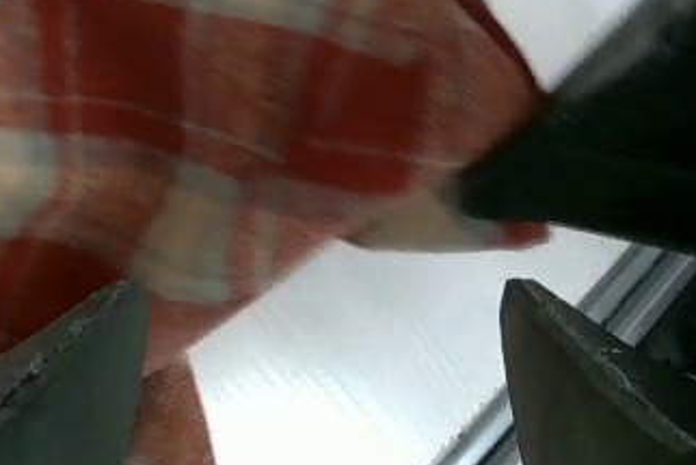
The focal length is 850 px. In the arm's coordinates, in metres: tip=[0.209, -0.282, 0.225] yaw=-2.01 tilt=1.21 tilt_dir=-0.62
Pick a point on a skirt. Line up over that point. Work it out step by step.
Skirt: at (176, 111)
Spot straight below the gripper: (97, 388)
Error right in the image: about 0.000 m
Error up in the image: about 0.077 m
Image right, in the arm's axes = (cos(yaw), sin(yaw)) = (cos(-2.01), sin(-2.01)) = (-0.425, -0.905)
Image up, in the arm's axes = (-sin(yaw), cos(yaw)) = (0.905, -0.425)
Move = error right * image right + error up * image up = 0.000 * (-0.425, -0.905) + 0.077 * (0.905, -0.425) = (0.070, -0.033) m
Target = tip + move = (0.209, -0.282) + (0.070, -0.033) = (0.279, -0.315) m
Length of the move = sqrt(0.070^2 + (-0.033)^2) = 0.077 m
Lined up already (within 0.02 m)? 0.077 >= 0.02, so no
